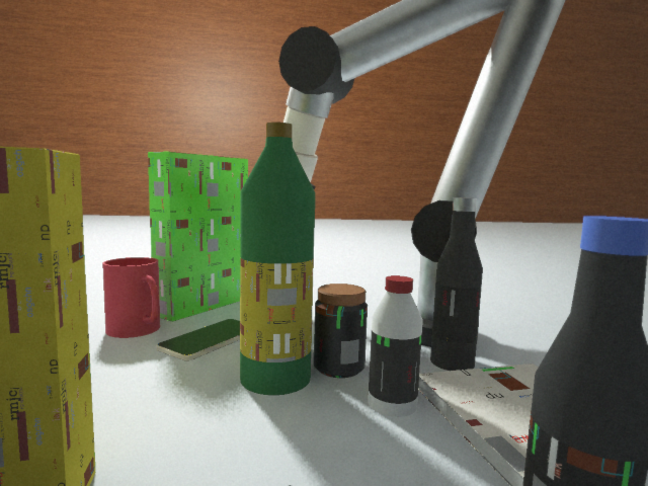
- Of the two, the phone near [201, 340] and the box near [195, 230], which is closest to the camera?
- The phone.
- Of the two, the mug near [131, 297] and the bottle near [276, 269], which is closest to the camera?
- The bottle.
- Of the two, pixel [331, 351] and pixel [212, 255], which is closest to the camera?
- Pixel [331, 351].
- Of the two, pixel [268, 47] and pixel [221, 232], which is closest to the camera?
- Pixel [221, 232].
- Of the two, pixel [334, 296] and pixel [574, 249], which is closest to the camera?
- Pixel [334, 296].
